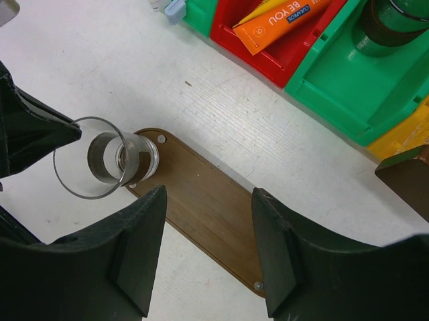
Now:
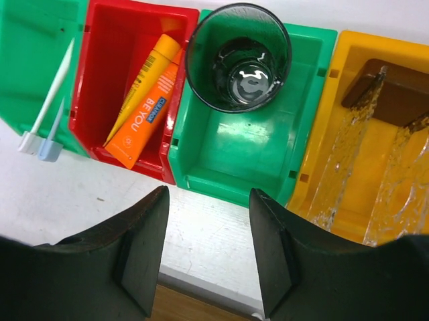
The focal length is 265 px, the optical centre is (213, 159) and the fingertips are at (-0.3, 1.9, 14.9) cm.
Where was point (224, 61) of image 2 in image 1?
out of view
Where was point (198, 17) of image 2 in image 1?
out of view
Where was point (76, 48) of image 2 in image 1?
out of view
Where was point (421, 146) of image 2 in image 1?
out of view
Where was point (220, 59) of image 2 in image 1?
out of view
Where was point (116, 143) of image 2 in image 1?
[246, 29]
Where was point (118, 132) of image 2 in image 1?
[252, 20]
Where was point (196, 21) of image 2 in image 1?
out of view
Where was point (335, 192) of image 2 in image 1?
out of view
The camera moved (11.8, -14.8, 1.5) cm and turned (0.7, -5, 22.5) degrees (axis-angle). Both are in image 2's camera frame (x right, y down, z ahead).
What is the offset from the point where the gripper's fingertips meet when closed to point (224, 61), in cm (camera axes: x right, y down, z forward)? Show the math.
In image 1: out of view, so can't triangulate
Depth by eye: about 26.0 cm
Right of the camera = (x - centre x) * depth / focal length = (224 - 213) * 26.0 / 265 = 1.1 cm
Down from the camera = (y - centre y) * depth / focal length = (61 - 159) * 26.0 / 265 = -9.6 cm
From the fingertips = (right, down, depth) - fingertips = (1.1, -9.6, 26.0) - (-0.3, 1.9, 14.9) = (1.4, -11.5, 11.1) cm
If I closed now, would that point be between the fingertips? no
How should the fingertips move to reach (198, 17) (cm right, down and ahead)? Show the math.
In image 1: out of view, so can't triangulate
Depth by eye: about 24.0 cm
Right of the camera: about -1.4 cm
Down from the camera: about -13.1 cm
From the fingertips = (right, down, depth) - fingertips = (-1.4, -13.1, 24.0) - (-0.3, 1.9, 14.9) = (-1.1, -15.0, 9.1) cm
If I closed now, would that point be between the fingertips? no
